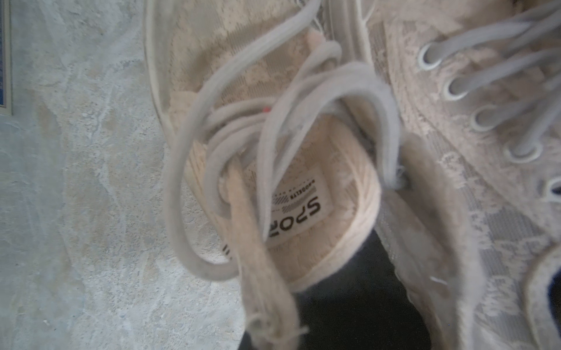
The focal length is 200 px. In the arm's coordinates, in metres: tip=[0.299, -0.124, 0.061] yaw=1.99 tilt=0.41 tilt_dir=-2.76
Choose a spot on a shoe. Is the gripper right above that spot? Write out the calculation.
Shoe: pixel (466, 59)
Where the gripper would land: (271, 251)
Offset right in the picture ≈ 0.091 m
Offset up in the picture ≈ 0.105 m
Picture right, in the arm's axes = (cos(yaw), sin(yaw)) = (cos(1.99), sin(1.99)) = (-0.407, 0.913)
Picture up, in the arm's axes = (-sin(yaw), cos(yaw)) = (-0.913, -0.407)
Move = offset right · picture right + offset up · picture up = 0.091 · (-0.407, 0.913) + 0.105 · (-0.913, -0.407) = (-0.133, 0.040) m
Goal = tip + move = (0.299, -0.124) + (-0.133, 0.040) = (0.166, -0.084) m
Length of the move = √((-0.133)² + 0.040²) = 0.139 m
Lined up (within 0.02 m)? 0.139 ≥ 0.02, so no
